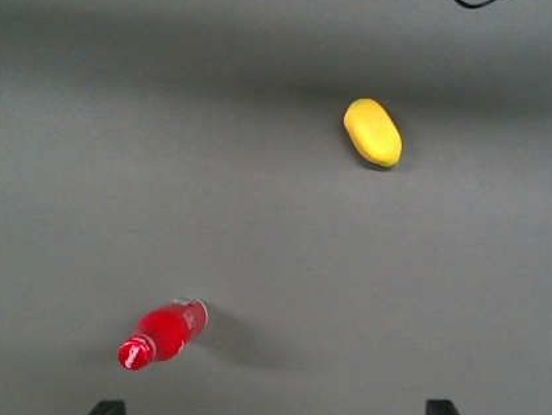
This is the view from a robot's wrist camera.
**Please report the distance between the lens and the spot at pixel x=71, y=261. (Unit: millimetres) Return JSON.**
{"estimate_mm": 649}

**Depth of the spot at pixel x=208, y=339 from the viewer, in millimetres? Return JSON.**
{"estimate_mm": 639}

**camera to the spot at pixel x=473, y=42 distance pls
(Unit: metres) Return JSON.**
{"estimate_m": 0.613}

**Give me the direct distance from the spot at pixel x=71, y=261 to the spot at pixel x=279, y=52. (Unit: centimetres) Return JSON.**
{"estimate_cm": 35.6}

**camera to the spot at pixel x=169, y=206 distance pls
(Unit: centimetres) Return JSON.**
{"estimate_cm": 63.8}

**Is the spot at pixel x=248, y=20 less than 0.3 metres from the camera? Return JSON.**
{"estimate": false}

